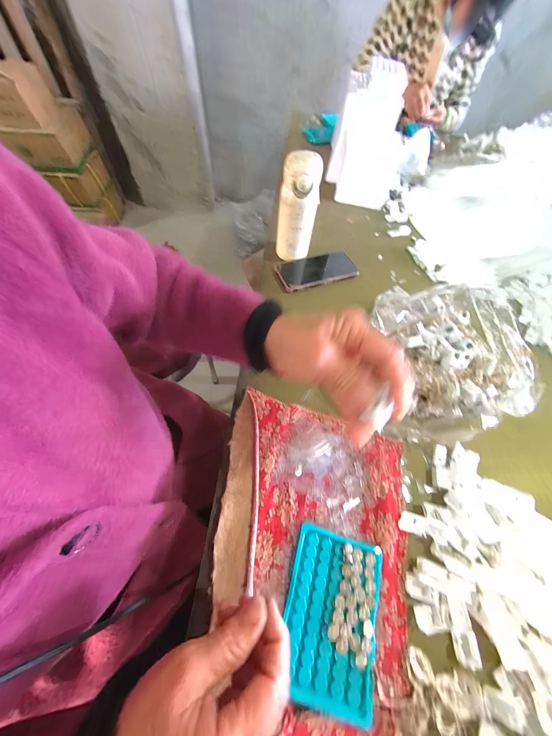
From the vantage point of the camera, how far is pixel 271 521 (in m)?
0.280

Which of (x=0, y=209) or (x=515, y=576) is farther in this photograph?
(x=515, y=576)

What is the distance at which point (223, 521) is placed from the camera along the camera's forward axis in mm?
275

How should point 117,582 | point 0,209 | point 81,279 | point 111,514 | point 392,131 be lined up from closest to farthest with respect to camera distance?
point 0,209 < point 81,279 < point 111,514 < point 117,582 < point 392,131

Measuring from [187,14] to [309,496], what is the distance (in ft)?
6.855

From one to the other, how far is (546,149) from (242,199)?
4.569 ft

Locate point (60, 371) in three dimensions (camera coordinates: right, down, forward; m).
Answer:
(-0.151, 0.002, 0.166)

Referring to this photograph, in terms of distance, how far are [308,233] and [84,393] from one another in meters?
0.454

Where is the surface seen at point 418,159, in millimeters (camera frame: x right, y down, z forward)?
(398, -583, 663)

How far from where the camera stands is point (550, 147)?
2.598 ft

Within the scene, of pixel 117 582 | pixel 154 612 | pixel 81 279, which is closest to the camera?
pixel 81 279

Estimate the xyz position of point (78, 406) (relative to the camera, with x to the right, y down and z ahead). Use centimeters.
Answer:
(-14.8, 2.9, 17.9)

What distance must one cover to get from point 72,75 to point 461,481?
7.650ft

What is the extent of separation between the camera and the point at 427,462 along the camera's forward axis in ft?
1.105

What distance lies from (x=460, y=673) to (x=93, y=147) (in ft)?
7.674

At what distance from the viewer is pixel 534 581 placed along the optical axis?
25.6 cm

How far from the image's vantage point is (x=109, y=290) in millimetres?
202

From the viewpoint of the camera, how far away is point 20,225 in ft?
0.451

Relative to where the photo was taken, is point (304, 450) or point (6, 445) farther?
point (304, 450)

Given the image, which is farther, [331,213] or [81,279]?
[331,213]

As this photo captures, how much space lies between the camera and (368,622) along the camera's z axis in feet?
0.785

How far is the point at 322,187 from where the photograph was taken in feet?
2.297

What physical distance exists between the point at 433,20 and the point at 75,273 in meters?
1.460
